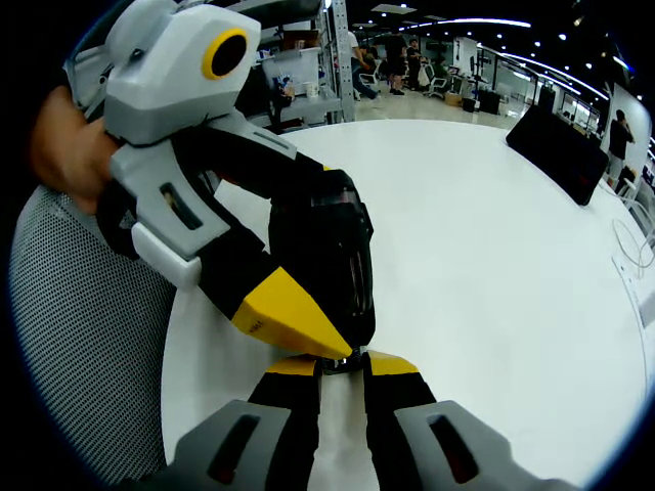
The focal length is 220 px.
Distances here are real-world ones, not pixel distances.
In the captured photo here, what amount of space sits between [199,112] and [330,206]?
8.7 centimetres

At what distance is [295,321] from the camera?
0.07 meters

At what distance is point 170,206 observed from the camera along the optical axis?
64mm

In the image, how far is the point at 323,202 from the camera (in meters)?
0.09

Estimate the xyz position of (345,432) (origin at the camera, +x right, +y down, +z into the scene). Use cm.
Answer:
(0.5, 10.3, 9.2)

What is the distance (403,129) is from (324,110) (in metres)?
0.56

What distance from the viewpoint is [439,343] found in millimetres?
120

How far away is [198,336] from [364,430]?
137 millimetres

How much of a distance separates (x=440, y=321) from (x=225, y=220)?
0.14m

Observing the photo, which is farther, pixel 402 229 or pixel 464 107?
pixel 464 107

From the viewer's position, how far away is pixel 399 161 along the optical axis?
266 millimetres

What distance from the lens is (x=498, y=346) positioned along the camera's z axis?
10.9 cm

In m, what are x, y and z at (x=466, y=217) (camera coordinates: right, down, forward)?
(0.131, -0.034, 0.189)

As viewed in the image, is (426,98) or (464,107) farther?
(426,98)

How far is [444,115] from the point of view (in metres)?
2.60

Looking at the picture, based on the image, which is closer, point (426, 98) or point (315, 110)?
point (315, 110)

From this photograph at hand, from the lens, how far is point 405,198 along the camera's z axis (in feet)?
0.70

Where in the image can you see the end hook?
[351,359]

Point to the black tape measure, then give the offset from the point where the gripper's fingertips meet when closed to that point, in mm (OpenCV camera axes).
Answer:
(330, 240), offset (-6, -66, -42)
